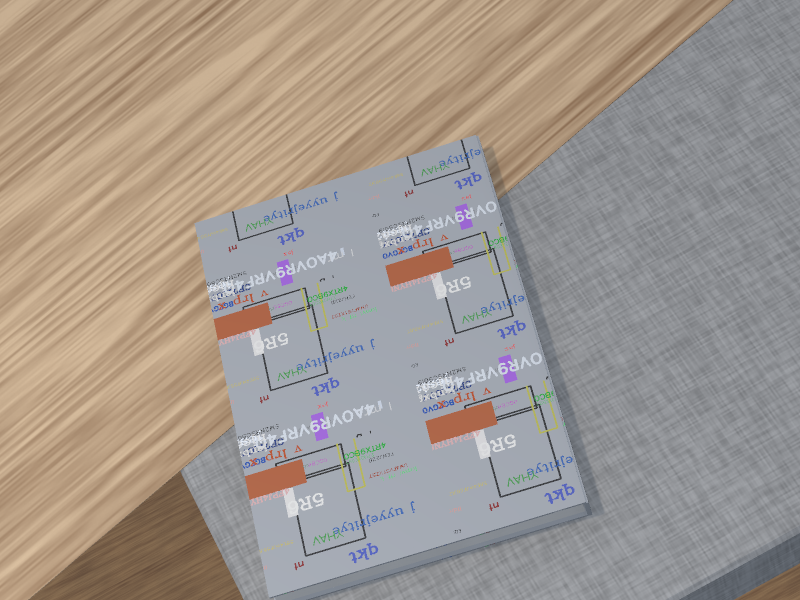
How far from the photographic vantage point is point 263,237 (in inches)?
42.20

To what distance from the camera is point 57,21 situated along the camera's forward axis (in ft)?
3.918

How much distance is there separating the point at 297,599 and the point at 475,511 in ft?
0.279

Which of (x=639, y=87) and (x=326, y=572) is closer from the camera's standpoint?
(x=326, y=572)

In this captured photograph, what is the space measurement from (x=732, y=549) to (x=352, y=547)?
0.159 metres

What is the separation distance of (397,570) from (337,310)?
0.431 ft

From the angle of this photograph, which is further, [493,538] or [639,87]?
[639,87]

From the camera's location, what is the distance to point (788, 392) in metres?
0.979

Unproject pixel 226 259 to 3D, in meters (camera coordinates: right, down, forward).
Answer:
(-0.081, -0.019, 1.070)

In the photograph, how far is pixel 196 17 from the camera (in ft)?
3.851

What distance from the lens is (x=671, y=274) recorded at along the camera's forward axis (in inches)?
40.35

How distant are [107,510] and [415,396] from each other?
0.148m

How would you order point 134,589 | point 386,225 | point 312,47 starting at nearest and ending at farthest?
1. point 386,225
2. point 312,47
3. point 134,589

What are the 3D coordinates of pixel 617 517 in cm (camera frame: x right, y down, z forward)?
(9.1, 9.1, 96.5)

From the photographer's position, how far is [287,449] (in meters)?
1.005

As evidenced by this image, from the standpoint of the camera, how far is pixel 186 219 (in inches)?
43.44

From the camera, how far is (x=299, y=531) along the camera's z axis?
981 millimetres

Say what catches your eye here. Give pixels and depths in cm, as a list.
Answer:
- book (385,374): 101.5 cm
